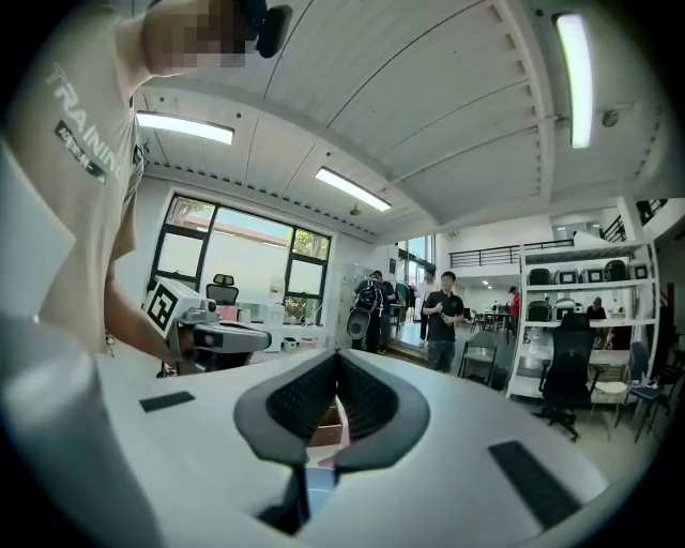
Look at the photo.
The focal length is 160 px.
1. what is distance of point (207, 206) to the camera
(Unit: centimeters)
245 cm
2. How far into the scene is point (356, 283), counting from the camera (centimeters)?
349 cm
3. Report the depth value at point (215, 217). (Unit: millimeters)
2584 mm
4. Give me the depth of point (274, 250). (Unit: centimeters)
327 cm
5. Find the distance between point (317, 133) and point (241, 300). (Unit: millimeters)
3021 mm
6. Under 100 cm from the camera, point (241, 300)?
No
